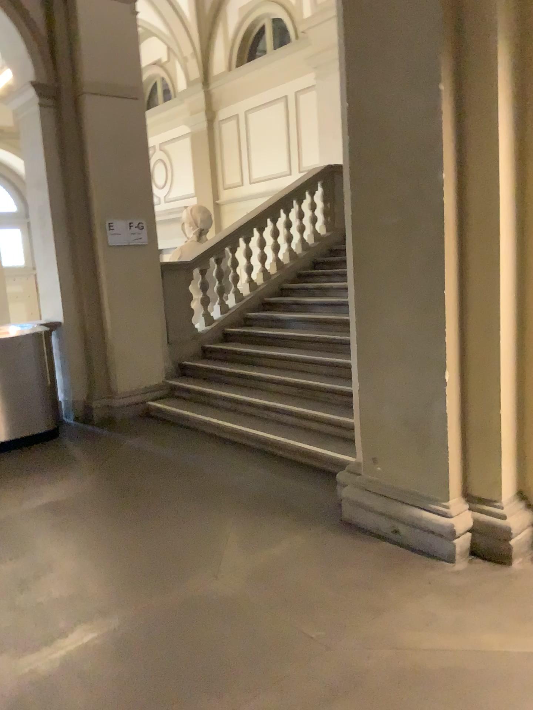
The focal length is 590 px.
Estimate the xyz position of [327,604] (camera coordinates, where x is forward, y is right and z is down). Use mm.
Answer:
(2498, 252, 1059)

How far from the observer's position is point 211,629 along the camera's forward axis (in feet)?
7.81

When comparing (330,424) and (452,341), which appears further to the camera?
(330,424)

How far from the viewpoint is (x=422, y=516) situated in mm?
2918

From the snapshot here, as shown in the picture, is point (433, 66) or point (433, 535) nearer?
point (433, 66)

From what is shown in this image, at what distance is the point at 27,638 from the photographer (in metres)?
2.43

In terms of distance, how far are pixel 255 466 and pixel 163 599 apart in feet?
5.64

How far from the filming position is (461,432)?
2830 millimetres

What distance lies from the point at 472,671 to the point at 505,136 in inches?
84.3

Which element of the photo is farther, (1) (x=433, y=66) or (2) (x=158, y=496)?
(2) (x=158, y=496)

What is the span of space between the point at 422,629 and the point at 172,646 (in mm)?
967

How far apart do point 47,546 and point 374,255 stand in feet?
7.68

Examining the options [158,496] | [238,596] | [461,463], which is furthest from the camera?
[158,496]

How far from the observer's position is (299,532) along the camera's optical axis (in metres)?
3.19

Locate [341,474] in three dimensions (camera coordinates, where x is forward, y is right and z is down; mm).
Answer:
(3387, 421, 692)

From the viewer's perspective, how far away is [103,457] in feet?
15.4

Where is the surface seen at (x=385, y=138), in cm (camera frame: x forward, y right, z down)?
(283, 56, -102)

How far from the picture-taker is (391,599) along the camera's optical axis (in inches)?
98.8

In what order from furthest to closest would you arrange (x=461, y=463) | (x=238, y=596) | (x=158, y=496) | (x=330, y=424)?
(x=330, y=424) > (x=158, y=496) > (x=461, y=463) > (x=238, y=596)

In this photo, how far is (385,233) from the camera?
9.55 feet

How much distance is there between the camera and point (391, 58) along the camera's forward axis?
108 inches

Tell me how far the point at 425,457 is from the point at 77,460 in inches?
112

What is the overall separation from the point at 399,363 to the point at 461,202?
2.68 ft
